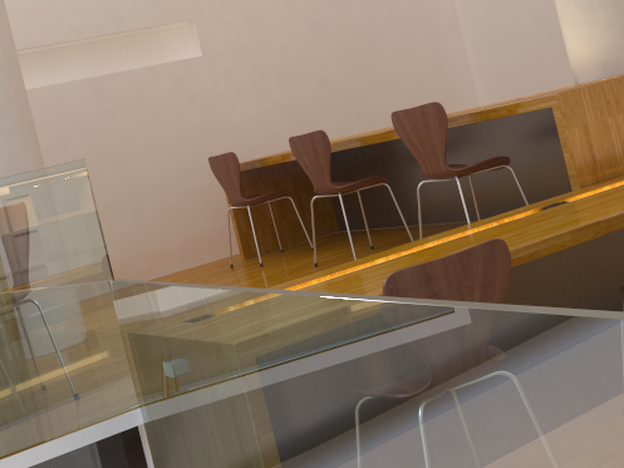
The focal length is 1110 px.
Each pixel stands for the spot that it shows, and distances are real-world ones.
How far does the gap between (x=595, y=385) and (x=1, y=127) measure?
4091mm

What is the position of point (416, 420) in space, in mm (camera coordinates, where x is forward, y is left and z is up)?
(1807, -165, -296)

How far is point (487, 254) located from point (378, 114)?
18.3ft

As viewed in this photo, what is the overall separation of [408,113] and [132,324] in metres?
1.95

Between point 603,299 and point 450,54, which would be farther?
point 450,54

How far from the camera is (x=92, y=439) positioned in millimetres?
3329

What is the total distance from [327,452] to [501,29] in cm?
654

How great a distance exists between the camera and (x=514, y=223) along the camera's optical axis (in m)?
3.74

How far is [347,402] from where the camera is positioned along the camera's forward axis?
2.03 metres

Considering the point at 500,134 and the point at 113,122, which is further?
the point at 113,122

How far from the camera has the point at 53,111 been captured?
705cm

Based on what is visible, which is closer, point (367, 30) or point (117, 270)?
point (117, 270)

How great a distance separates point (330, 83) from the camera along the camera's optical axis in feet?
26.5

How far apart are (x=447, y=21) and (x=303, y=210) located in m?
2.27

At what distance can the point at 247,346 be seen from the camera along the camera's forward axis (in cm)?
242

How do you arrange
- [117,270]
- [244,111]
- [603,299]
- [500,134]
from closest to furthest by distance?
[603,299] → [500,134] → [117,270] → [244,111]

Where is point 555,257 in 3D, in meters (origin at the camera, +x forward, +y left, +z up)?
(4.20, -0.91, -0.09)

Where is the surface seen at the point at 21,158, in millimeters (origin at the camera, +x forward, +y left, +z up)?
(5052, 1325, 344)

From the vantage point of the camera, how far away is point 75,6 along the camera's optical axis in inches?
281

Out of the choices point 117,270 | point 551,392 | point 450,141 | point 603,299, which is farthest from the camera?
point 117,270

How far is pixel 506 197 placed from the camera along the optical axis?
19.3 feet

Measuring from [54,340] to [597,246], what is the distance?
2.12 metres

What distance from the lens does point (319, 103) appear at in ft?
26.3
